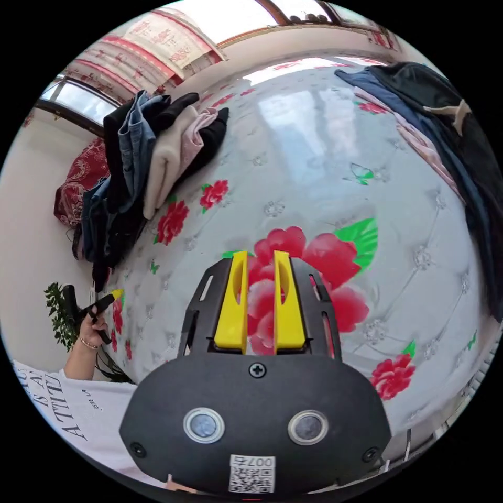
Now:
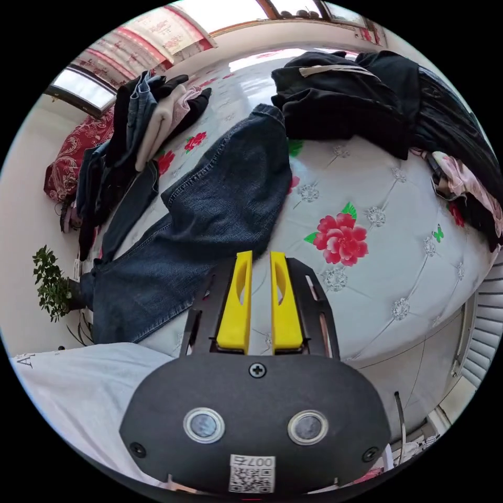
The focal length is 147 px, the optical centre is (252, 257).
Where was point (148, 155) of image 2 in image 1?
[157, 202]
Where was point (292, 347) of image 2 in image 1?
on the gripper
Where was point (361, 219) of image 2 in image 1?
[418, 358]
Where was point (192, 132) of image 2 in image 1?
[208, 176]
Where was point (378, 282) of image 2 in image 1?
[407, 407]
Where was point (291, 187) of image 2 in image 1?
[357, 322]
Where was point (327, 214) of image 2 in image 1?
[388, 358]
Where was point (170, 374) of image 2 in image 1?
on the gripper
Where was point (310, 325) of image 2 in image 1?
on the gripper
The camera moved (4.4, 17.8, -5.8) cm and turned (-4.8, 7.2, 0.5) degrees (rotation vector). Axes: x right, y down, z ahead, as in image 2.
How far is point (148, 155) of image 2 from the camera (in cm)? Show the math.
Match in image 1: (157, 202)
Lens distortion: too large to triangulate
Depth by eye: about 38.4 cm
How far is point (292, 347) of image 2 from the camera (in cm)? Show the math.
Match in image 1: it moves with the camera, so can't triangulate
Depth by eye: about 5.8 cm
